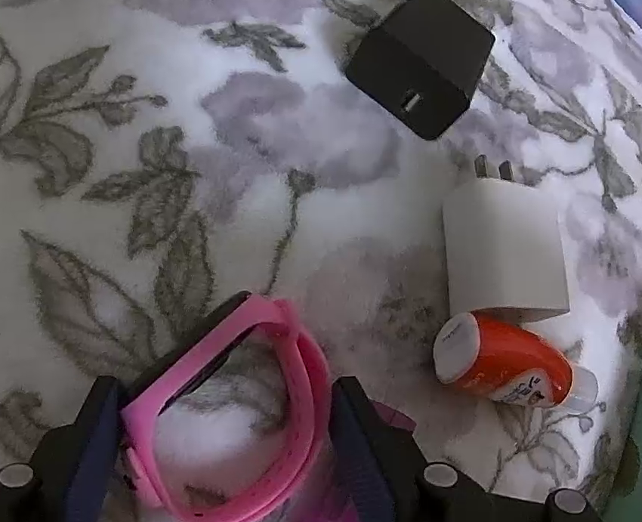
From this vantage point, how far off is point <368, 267>? Use inches.
Approx. 5.8 inches
How far is point <29, 143> from me, looking through this camera? Use inches.
Approx. 4.8 inches
For this image, determine the depth of point <346, 279>. Use inches.
Approx. 5.7 inches
Tell me how far into the scene point <4, 105> sits, measured from the camera. Use inches.
Approx. 4.8 inches
If you measured straight from point <29, 143> to point <351, 77> with a ruler, what would you get? Use inches.
Approx. 4.5 inches
When you look at this photo, can you tell me which of the two, point <606, 407> or point <201, 124>, is positioned farther away from the camera that took it?
Point <606, 407>
How far would I have to move to get from point <606, 407> to point <4, 105> in a straight line? Use inches.
Approx. 10.4 inches
